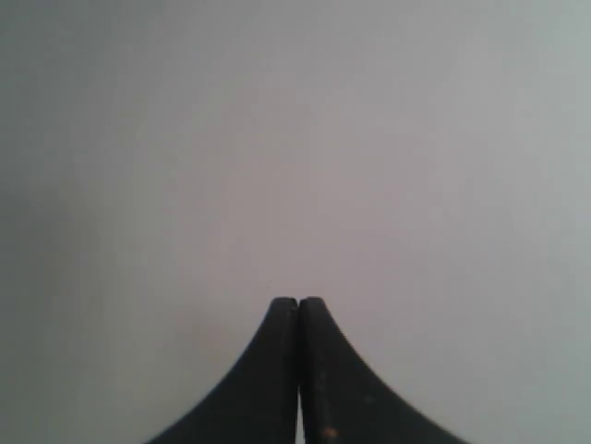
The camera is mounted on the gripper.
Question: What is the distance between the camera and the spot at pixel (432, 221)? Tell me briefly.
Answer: Approximately 0.370 m.

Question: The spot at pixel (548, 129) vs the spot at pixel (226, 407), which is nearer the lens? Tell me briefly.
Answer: The spot at pixel (226, 407) sits closer.

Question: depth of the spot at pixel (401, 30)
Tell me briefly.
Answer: About 0.394 m from the camera.

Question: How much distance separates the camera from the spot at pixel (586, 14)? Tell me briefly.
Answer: It's about 0.384 m away.

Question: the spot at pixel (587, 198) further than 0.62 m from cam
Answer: No.

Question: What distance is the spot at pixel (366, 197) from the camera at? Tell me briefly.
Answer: Depth: 0.376 m.

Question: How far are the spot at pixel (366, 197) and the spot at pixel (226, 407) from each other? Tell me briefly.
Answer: Around 0.316 m.

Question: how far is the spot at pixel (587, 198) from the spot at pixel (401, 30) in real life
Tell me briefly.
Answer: About 0.204 m apart.

